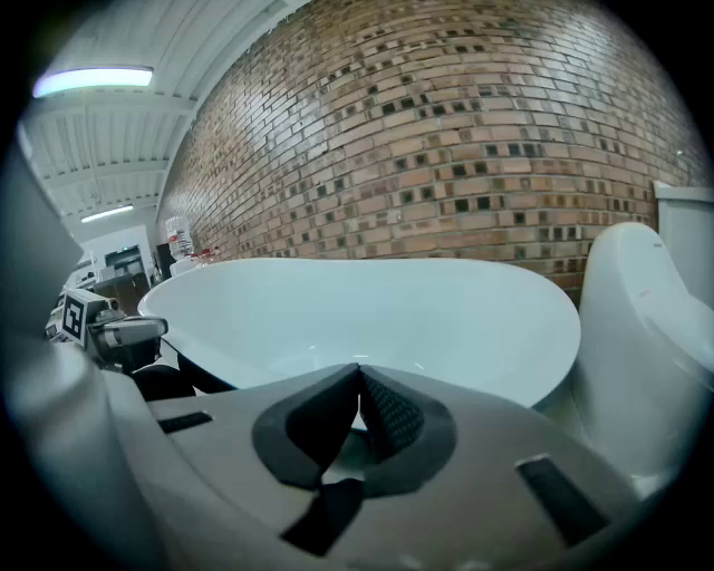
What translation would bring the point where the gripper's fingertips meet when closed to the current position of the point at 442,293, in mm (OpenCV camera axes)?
(283, -19, 418)

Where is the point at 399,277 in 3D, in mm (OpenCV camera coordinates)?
(147, -24, 595)

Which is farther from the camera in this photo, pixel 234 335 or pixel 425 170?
pixel 234 335

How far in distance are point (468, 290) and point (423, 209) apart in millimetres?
313

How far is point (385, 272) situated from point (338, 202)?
0.349 m

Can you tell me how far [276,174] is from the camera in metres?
0.719

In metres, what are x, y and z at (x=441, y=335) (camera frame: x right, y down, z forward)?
(0.284, 0.178, 0.535)

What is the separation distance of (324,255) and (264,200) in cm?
48.6

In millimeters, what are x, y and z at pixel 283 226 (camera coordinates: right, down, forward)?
(-392, -296, 809)

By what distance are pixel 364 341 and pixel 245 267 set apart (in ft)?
2.347

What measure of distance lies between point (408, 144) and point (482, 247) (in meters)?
0.442

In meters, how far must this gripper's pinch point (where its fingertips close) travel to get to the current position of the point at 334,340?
0.682

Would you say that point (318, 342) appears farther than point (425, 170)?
Yes

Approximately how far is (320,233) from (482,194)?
2.154 ft

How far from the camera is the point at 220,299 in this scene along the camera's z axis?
0.689 meters

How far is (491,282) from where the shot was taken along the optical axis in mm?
395

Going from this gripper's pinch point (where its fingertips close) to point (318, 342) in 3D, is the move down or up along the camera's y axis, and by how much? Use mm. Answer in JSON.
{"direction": "down", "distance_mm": 229}

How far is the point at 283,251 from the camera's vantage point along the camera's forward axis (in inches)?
34.17

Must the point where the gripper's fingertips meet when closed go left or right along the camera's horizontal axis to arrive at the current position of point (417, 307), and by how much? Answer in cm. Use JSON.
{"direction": "right", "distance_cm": 21.9}

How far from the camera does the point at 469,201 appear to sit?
47.2 centimetres

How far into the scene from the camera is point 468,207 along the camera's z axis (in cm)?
48.0

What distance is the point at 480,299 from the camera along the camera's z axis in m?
0.430

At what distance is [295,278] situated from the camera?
0.779 m

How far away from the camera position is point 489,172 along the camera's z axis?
0.410 m

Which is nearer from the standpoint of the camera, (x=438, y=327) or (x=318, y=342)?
(x=438, y=327)
